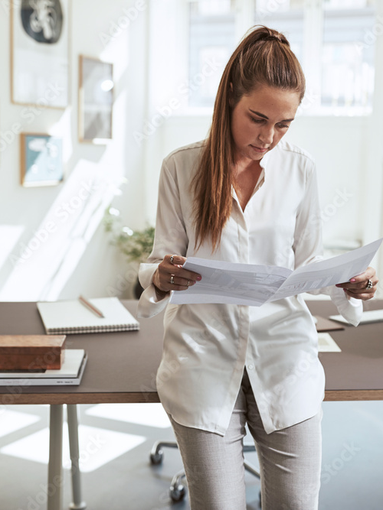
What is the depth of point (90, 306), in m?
2.070
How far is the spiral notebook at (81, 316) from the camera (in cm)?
197.8
